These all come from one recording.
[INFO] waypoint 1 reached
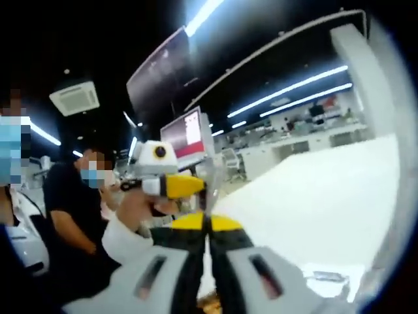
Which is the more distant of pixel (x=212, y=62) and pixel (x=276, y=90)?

pixel (x=276, y=90)

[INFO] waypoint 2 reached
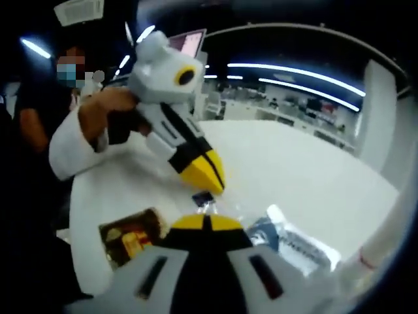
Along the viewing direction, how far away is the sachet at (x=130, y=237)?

0.1 m

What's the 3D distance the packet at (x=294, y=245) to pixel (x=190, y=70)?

0.2 m

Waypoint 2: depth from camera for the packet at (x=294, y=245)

0.1 m

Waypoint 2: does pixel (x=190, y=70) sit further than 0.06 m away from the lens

yes

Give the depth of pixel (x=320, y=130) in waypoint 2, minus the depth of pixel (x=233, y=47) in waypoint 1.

-0.3 m

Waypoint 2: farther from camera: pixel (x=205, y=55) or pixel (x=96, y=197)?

pixel (x=205, y=55)

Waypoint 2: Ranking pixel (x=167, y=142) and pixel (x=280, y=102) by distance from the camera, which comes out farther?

pixel (x=280, y=102)

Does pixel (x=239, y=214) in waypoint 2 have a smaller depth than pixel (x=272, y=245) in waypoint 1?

yes

